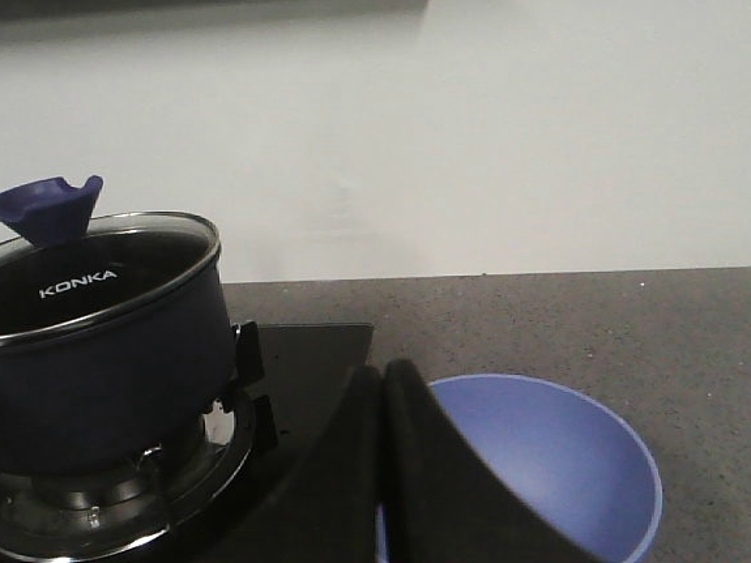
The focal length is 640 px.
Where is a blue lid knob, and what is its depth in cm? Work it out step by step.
Location: (47, 210)
Edges: (41, 181), (52, 244)
Size in pixels = √((52 − 41)² + (244 − 181)²) = 64 px
Real size ≈ 3.8 cm
Distance = focal length × real size ÷ size in pixels = 640 × 3.8 ÷ 64 = 38.0 cm
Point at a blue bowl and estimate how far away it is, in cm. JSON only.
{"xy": [560, 451], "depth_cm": 35.3}
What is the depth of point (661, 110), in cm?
58.1
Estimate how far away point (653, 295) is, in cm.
57.7
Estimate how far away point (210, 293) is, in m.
0.38
